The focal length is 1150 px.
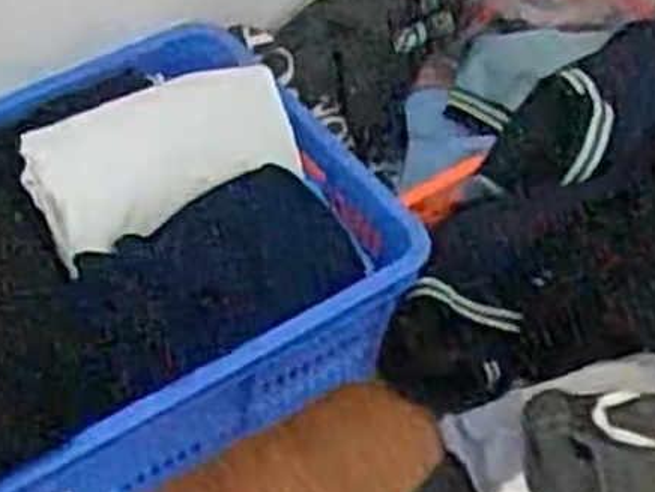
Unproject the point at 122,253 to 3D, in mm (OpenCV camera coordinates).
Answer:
(-197, 8, 1101)

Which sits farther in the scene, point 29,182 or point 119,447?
point 29,182

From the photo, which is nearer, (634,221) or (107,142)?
(107,142)

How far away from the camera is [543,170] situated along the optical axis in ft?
4.157

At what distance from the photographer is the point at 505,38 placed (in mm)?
1425

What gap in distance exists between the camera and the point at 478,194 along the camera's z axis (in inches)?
50.73

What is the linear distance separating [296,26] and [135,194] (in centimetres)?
38.6

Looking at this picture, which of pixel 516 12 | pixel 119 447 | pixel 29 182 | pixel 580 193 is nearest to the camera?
pixel 119 447

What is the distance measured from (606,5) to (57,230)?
0.726m

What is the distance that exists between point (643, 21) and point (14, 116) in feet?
2.445

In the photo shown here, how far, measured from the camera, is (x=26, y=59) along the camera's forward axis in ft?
3.587

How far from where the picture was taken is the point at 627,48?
1395 mm

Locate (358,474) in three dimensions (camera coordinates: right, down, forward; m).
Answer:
(0.027, 0.220, 1.155)

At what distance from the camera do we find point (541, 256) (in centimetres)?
128.1

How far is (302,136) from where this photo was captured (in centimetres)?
120.0

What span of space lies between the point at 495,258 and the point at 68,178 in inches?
18.75

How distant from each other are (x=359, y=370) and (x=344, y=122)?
33.1 centimetres

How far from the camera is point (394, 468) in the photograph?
116.6cm

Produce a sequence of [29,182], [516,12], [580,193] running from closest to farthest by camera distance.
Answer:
[29,182] → [580,193] → [516,12]

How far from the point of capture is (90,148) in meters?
1.109

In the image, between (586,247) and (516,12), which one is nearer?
(586,247)

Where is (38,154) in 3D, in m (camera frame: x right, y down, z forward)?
(-0.281, -0.088, 1.100)

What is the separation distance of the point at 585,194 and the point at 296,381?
1.251ft
